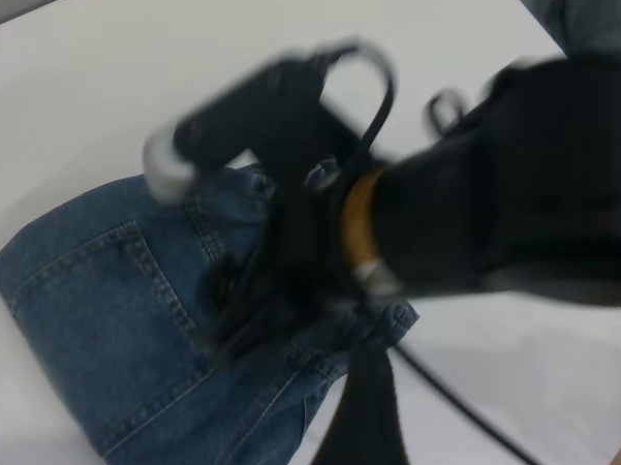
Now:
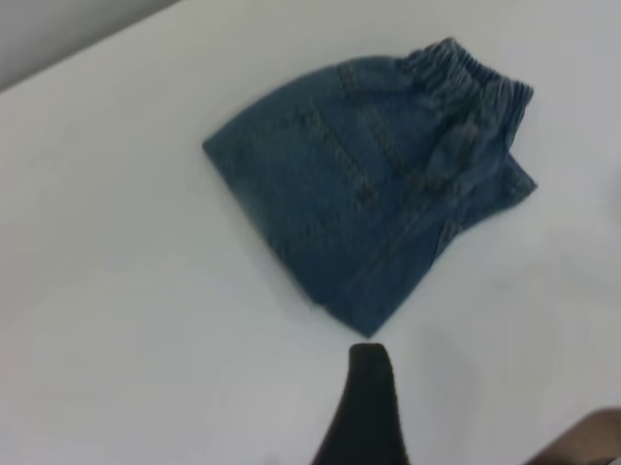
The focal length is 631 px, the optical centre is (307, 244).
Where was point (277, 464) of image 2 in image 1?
out of view
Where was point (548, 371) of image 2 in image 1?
out of view
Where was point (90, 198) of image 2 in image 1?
out of view
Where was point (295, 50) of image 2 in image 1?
[153, 88]
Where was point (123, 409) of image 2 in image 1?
out of view
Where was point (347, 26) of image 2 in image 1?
[224, 63]
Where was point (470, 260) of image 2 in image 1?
hidden
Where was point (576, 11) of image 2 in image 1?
[480, 74]
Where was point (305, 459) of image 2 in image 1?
out of view
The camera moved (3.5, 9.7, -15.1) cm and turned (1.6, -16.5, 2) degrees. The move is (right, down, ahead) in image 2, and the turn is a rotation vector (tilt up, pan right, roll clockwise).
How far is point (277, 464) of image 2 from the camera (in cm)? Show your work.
Match in image 1: out of view, so can't triangulate
Depth by eye: about 51.0 cm
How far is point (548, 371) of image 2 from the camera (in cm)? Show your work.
Match in image 1: out of view, so can't triangulate
Depth by eye: about 54.5 cm
